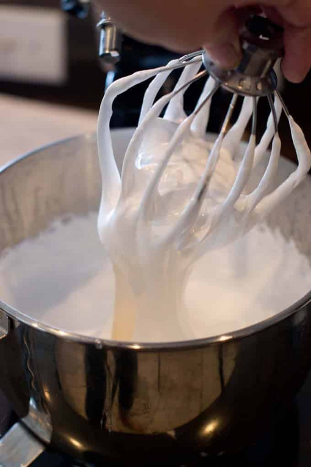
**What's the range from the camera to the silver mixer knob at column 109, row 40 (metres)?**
0.672 metres

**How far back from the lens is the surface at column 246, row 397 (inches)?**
21.9 inches

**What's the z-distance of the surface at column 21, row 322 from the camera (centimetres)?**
52.4 centimetres

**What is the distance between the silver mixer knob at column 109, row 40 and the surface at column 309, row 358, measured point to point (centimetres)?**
29.3 centimetres

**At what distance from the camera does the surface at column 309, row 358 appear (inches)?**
23.4 inches

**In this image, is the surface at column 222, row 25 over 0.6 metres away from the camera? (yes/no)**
no

